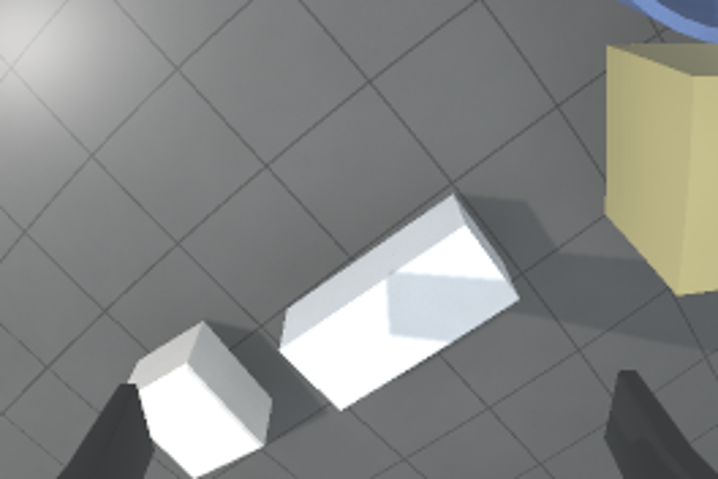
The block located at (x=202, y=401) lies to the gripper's left.
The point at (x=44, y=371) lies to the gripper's left.
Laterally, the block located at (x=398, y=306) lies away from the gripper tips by 0.8 cm right.
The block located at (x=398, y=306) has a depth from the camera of 20.3 cm.
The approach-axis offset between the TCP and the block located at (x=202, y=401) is 6.9 cm.
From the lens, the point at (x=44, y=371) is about 24.7 cm away.
